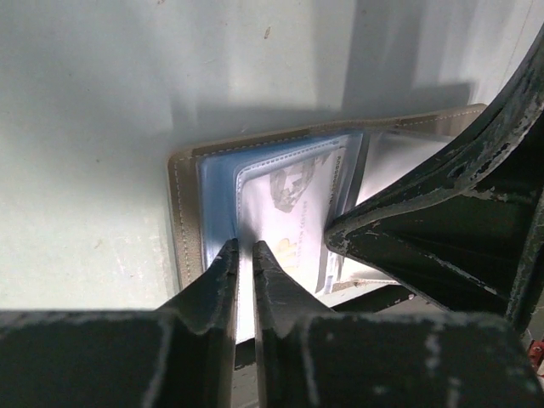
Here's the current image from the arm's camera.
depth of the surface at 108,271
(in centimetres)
Roughly 14.1 centimetres

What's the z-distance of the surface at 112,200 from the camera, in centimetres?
Roughly 12.7 centimetres

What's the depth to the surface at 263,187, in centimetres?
Roughly 14.9 centimetres

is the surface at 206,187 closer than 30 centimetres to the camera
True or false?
True

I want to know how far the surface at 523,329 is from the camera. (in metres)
Roughly 0.113 metres

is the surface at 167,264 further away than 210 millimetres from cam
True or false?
False

